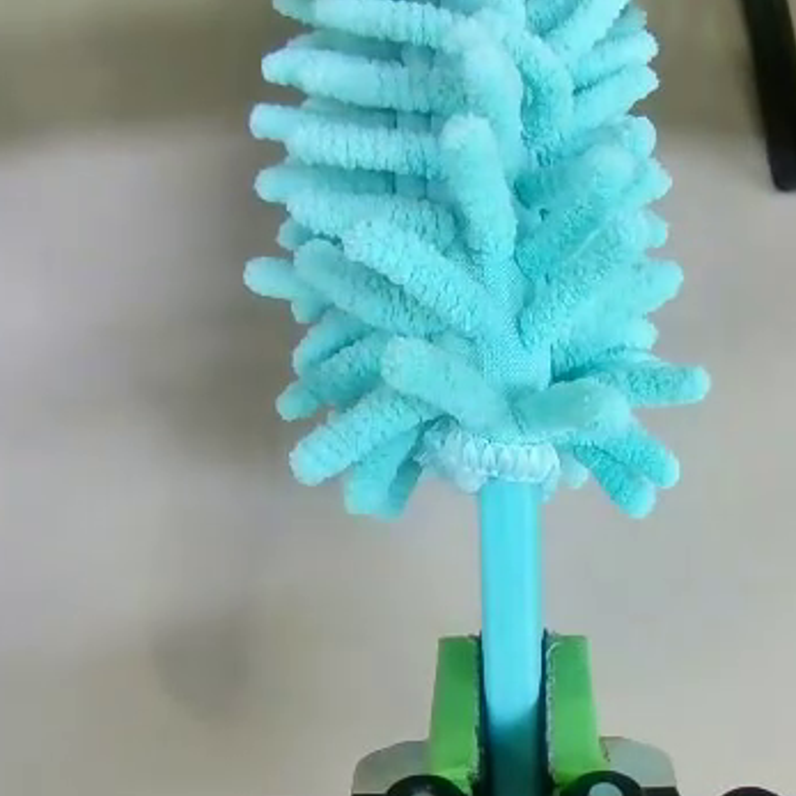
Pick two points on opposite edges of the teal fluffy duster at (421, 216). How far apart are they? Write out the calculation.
Real span ≈ 5.9 cm
Opposite edges: (290, 216), (657, 216)
Span in pixels = 657 − 290 = 367 px
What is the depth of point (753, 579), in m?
0.29
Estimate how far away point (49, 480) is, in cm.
19.2
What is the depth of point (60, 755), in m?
0.20
